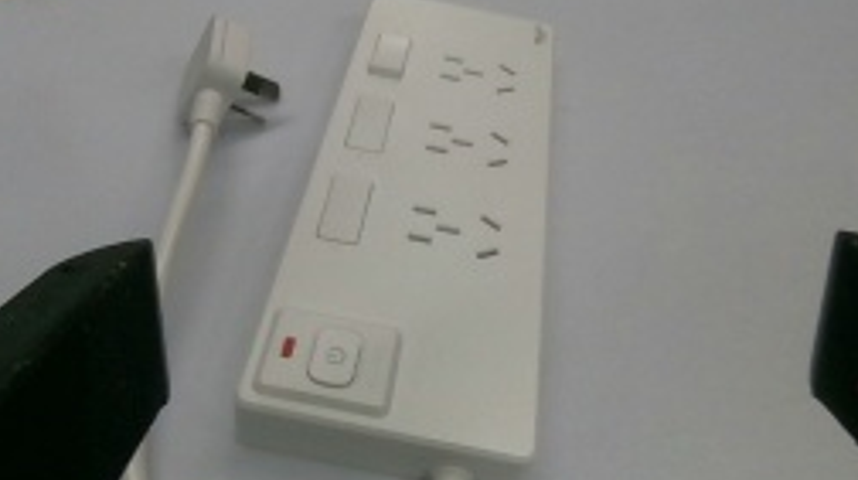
<question>What's the actual width across the flat white plastic power strip? A rough figure will do.</question>
<answer>0.08m</answer>
<question>What's the distance to the flat white plastic power strip from the camera position? A rough figure will do.</question>
<answer>0.25m</answer>
